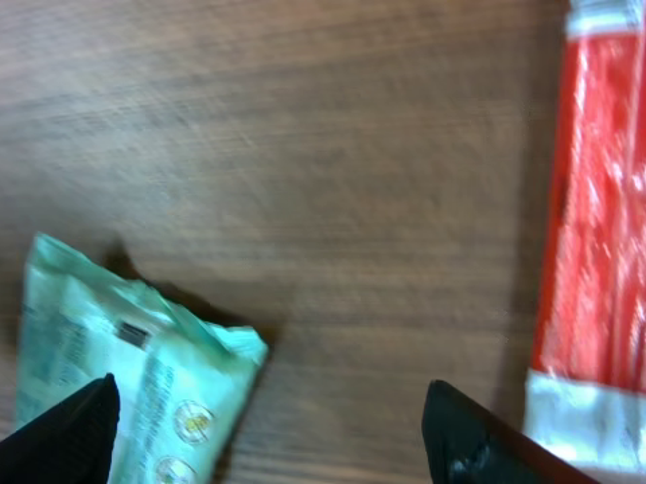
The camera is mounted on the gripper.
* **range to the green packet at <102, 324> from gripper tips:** 0.062 metres
